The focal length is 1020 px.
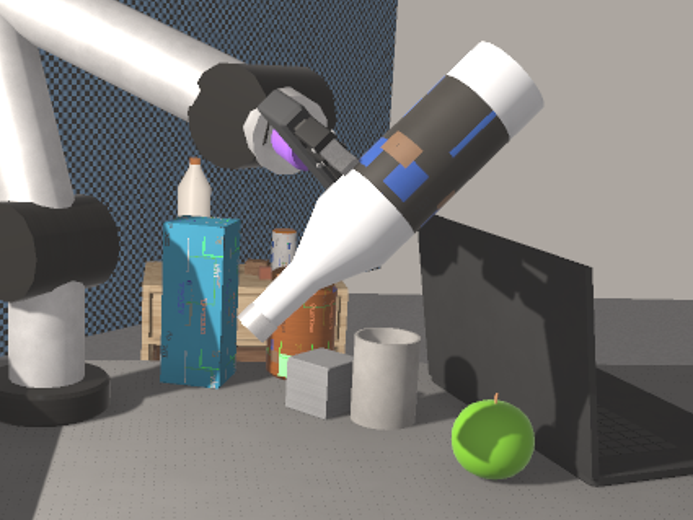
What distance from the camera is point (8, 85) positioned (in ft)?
3.454

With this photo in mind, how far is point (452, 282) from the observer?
118.7 cm

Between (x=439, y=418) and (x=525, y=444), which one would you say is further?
(x=439, y=418)

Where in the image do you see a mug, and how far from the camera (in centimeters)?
(385, 378), 110.1 centimeters

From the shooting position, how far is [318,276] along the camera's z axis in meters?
0.819

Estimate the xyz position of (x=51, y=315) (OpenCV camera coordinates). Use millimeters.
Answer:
(-310, 58, 1066)

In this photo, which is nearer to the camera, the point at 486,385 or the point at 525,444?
the point at 525,444

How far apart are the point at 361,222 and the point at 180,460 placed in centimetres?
34.6

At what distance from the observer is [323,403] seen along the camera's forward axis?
1.130 meters

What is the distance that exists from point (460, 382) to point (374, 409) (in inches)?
5.89

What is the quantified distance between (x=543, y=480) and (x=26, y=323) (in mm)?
554

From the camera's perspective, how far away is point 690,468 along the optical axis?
40.58 inches

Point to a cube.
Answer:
(320,383)

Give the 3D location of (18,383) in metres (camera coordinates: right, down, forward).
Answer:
(-0.351, 0.133, 1.083)

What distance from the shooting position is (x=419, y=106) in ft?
2.710

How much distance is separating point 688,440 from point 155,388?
0.606 meters

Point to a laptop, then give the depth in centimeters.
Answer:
(547, 362), 102.3 centimeters

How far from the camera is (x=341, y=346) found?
2704 mm

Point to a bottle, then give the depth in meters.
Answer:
[403,180], 0.804 meters

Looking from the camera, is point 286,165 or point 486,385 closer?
point 286,165

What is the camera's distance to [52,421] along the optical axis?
1.059 m
